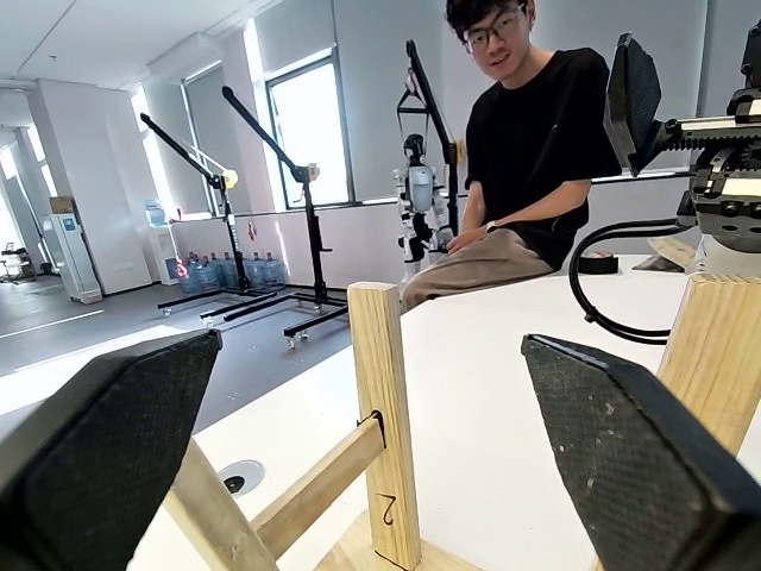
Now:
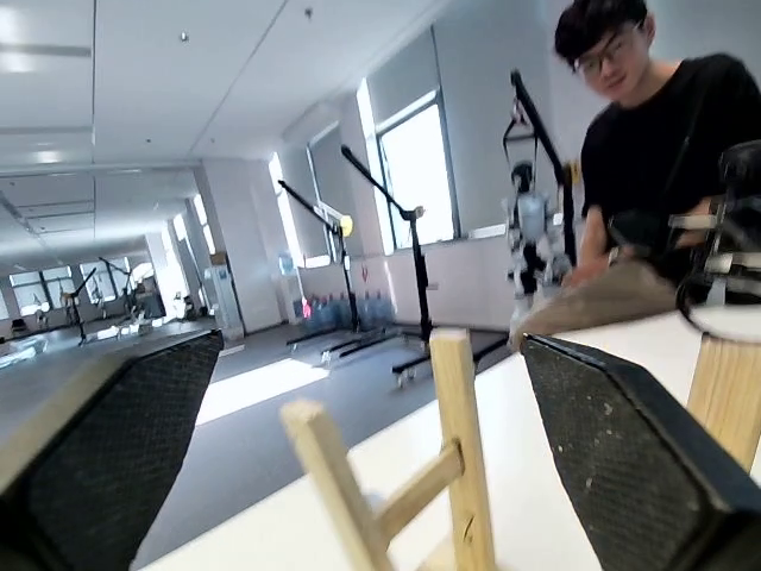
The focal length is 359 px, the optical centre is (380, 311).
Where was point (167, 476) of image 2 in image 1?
on the gripper
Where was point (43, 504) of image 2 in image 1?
on the gripper
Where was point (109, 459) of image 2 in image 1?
on the gripper
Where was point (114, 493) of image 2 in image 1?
on the gripper
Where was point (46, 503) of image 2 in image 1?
on the gripper
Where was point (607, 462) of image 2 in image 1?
on the gripper
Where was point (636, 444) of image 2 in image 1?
on the gripper
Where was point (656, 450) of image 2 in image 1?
on the gripper
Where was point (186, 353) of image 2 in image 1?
on the gripper
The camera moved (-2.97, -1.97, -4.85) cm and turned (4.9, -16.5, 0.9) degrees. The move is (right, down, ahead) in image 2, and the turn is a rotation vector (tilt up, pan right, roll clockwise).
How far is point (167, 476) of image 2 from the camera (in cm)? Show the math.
Match in image 1: it moves with the camera, so can't triangulate
Depth by eye: about 7.4 cm
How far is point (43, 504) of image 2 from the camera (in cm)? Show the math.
Match in image 1: it moves with the camera, so can't triangulate
Depth by eye: about 4.7 cm
